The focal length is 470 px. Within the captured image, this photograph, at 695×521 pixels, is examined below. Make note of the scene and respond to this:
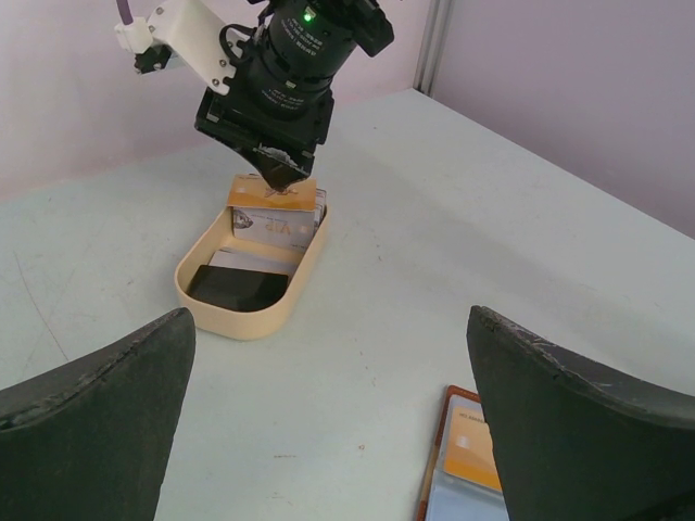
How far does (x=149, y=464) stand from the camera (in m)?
0.111

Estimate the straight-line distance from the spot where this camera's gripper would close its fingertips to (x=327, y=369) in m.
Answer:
0.256

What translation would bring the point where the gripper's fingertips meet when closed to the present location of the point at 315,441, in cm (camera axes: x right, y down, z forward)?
(-1.9, 11.7, 19.8)

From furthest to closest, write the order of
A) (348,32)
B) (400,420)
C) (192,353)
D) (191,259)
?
(191,259) → (400,420) → (348,32) → (192,353)

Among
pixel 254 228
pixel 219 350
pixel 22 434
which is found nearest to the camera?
pixel 22 434

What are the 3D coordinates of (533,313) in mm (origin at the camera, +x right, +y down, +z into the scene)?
(186, 53, 470)

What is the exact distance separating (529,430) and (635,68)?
2.264 ft

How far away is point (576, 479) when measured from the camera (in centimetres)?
8.4

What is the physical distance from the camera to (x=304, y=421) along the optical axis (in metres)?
0.357

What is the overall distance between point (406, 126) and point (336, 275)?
35.9 centimetres

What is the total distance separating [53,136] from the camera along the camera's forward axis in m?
0.507

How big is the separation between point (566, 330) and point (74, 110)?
1.864 feet

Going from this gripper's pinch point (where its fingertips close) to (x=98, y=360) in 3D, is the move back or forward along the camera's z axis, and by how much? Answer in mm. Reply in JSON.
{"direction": "back", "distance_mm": 52}

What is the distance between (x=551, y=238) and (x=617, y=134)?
0.782 ft

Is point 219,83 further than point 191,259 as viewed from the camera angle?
No

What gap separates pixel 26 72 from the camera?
45.7 cm

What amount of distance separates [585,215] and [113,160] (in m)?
0.603

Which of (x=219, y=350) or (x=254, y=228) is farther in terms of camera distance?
(x=254, y=228)

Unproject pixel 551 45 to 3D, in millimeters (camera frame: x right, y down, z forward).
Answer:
(300, -319, 695)

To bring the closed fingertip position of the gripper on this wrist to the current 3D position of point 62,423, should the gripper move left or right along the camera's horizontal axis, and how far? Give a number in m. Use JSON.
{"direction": "left", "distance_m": 0.042}

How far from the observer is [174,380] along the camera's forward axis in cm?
12.7

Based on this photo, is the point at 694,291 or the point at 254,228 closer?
the point at 254,228

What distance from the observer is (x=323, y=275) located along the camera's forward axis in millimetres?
476

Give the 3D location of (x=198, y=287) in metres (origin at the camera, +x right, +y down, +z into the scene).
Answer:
(-0.137, 0.024, 0.423)

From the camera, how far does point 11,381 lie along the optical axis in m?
0.351

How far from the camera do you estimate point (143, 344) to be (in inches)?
4.29

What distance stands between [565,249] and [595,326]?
0.116 m
